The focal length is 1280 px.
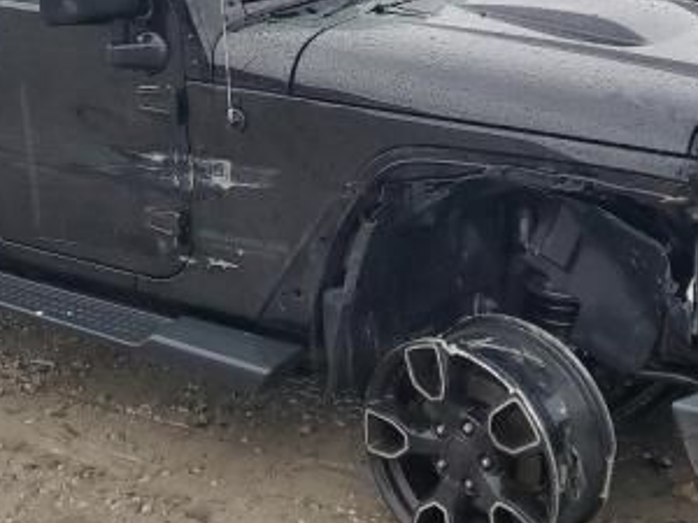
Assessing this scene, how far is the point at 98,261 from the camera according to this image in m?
3.98

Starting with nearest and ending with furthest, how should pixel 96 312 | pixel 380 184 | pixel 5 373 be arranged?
pixel 380 184 → pixel 96 312 → pixel 5 373

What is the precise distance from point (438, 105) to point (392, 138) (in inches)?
6.0

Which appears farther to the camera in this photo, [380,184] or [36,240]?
[36,240]

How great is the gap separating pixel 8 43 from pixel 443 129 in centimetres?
152

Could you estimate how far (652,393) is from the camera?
3.78 metres

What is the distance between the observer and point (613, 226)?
3.28 metres

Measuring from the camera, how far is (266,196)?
3.53m

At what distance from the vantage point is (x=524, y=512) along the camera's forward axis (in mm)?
3308

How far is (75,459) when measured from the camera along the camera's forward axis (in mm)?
4124

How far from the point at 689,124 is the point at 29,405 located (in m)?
2.60

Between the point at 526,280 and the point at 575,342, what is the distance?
0.23 m

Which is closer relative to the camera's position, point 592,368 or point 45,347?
point 592,368

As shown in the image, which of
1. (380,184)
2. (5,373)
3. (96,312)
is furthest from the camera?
(5,373)

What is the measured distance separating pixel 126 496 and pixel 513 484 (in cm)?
122

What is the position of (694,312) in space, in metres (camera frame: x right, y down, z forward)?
(0.85, 0.12, 3.19)

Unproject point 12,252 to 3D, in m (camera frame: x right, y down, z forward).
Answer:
(-1.12, -0.03, 4.23)

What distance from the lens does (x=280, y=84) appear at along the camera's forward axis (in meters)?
3.40

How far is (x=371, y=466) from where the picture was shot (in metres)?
3.67

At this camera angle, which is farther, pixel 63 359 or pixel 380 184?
pixel 63 359

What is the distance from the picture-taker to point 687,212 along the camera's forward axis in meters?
2.95

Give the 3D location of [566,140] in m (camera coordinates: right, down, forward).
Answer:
(0.51, -0.29, 3.02)

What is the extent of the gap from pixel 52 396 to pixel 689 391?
2205 millimetres
